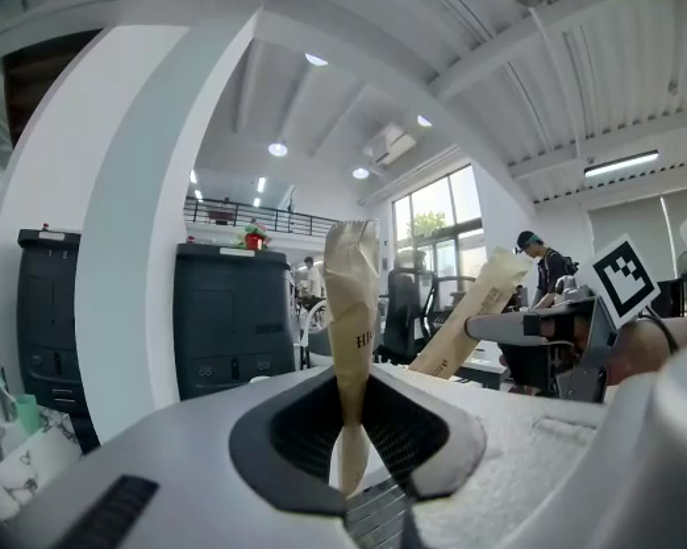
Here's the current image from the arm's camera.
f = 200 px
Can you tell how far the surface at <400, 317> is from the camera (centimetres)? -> 145.7 centimetres
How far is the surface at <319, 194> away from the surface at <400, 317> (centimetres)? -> 625.9 centimetres
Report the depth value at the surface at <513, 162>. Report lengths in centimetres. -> 211.5 centimetres
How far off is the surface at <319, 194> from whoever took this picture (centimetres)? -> 668.7 centimetres
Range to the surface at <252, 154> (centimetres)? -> 530.9 centimetres
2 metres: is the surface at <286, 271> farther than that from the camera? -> no
